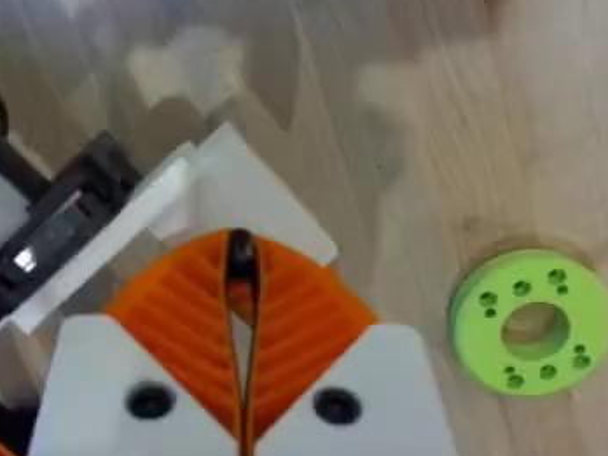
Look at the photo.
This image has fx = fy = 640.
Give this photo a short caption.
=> Orange-fingered gripper near a green ring
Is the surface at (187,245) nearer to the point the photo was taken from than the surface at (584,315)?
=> Yes.
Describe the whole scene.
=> A gripper with ribbed orange fingers and white mounts reaches in from the bottom of the view, over a light wood-grain surface. A bright green ring with small holes lies on the right, and a white and black object is on the left.
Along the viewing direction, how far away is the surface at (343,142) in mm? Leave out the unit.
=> 361
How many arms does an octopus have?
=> An octopus has eight arms.
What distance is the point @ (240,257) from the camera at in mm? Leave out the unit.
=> 182
